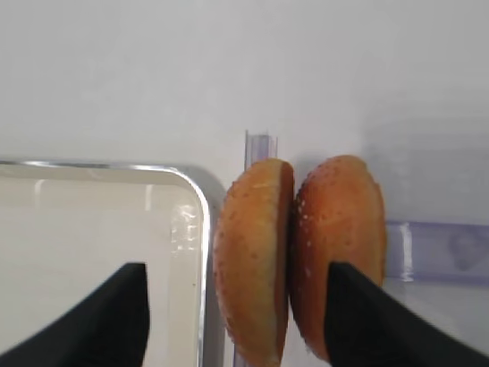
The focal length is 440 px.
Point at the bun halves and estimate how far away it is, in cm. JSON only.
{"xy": [302, 260], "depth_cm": 18.1}
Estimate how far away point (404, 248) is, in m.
0.25
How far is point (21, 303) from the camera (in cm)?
29.6
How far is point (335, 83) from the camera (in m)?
0.26
